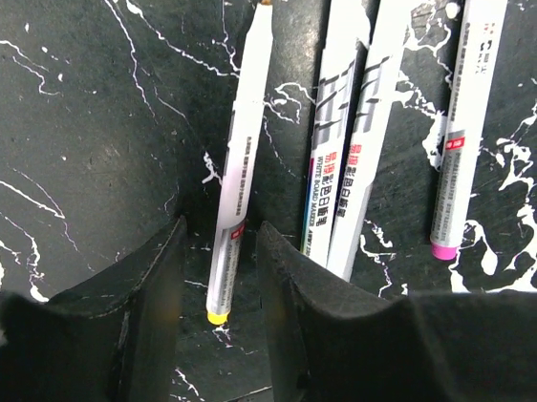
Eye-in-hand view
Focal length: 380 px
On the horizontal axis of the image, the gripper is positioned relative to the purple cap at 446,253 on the left.
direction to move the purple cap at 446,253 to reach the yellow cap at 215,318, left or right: left
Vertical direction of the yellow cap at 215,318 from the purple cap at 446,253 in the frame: down
